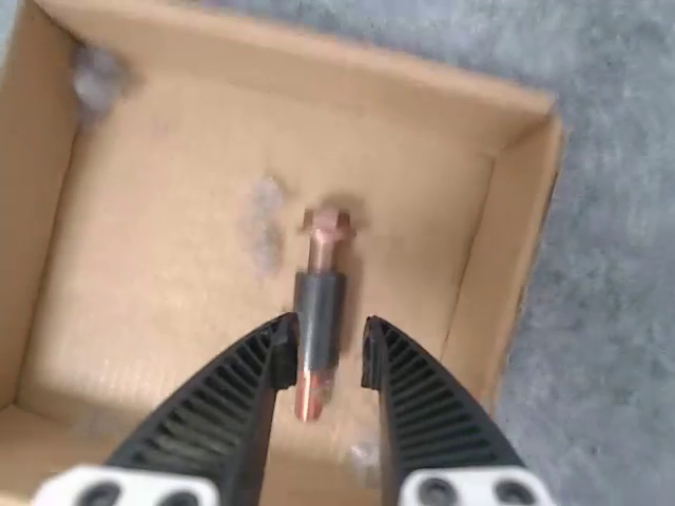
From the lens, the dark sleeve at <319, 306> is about 7 inches away.
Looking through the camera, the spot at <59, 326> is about 7 inches away.
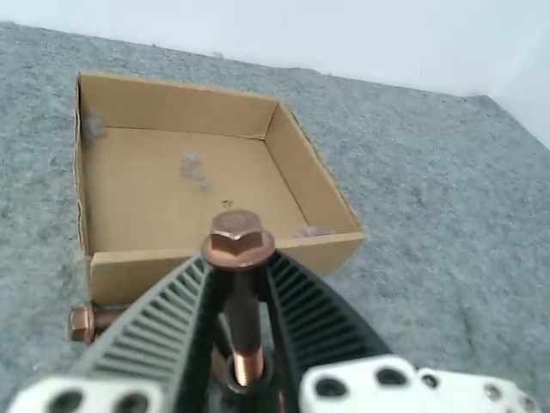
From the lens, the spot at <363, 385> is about 3 inches away.
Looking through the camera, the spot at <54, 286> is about 9 inches away.
